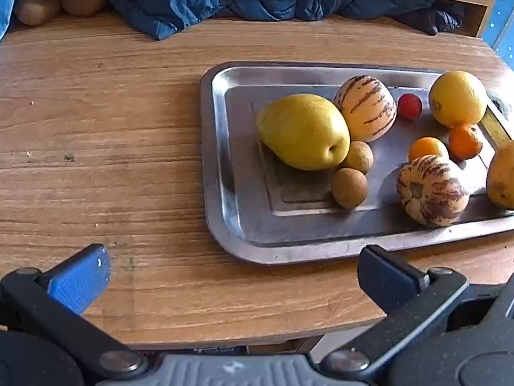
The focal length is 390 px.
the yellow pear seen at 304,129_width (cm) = 5.9
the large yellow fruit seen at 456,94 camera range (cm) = 30.6
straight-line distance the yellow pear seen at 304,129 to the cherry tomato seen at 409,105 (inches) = 5.6
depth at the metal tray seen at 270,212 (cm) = 26.2
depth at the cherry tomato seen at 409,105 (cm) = 33.3
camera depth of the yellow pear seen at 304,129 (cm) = 25.7
